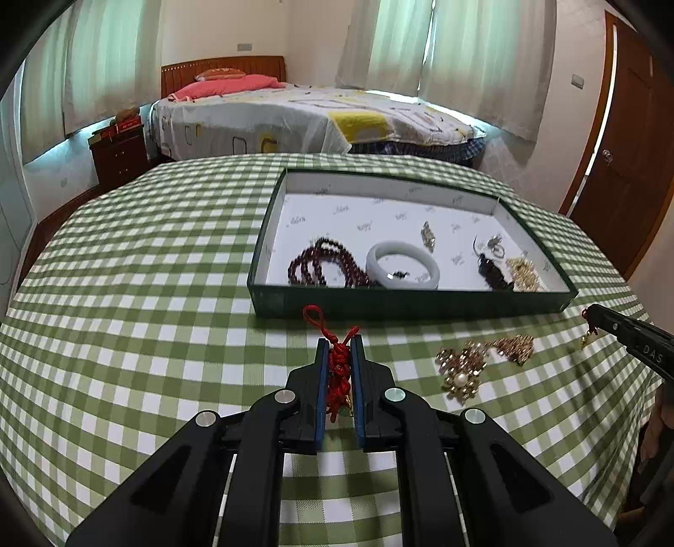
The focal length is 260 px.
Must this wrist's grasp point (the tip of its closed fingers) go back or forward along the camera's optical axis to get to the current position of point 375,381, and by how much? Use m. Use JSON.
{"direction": "back", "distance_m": 0.046}

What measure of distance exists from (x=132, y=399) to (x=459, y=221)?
406 mm

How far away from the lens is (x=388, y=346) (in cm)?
18.0

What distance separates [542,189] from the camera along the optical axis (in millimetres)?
1290

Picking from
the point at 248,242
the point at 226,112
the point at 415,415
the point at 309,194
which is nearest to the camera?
the point at 415,415

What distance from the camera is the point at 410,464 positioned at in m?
0.047

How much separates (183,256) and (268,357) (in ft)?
0.477

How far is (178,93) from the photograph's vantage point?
1.325m

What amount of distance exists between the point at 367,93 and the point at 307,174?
177.4 centimetres

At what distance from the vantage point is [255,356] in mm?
162

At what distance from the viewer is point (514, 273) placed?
25.0cm

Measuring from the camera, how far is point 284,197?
1.029 feet

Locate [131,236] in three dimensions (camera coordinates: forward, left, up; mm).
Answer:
(240, 260, 57)

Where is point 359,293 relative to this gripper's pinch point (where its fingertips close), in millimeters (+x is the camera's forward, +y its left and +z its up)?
(37, -13, 27)

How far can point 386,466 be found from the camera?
118mm

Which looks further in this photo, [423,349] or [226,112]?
[226,112]

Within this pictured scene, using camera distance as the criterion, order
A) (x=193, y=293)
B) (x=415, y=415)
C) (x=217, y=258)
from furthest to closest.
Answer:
1. (x=217, y=258)
2. (x=193, y=293)
3. (x=415, y=415)

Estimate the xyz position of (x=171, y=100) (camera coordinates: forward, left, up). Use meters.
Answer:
(1.312, 1.318, 1.418)

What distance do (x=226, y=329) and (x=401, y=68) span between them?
2069mm

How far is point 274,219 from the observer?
0.251m

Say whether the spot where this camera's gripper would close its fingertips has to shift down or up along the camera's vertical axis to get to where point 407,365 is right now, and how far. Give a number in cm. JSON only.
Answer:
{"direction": "down", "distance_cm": 2.3}

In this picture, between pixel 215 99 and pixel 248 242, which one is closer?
pixel 248 242

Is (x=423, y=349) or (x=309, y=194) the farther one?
(x=309, y=194)

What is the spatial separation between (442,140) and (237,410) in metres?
1.220

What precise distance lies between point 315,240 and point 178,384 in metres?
0.181

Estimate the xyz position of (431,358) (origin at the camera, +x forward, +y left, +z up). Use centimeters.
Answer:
(17.5, -6.7, -5.6)

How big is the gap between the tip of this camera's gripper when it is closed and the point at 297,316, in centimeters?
6.3
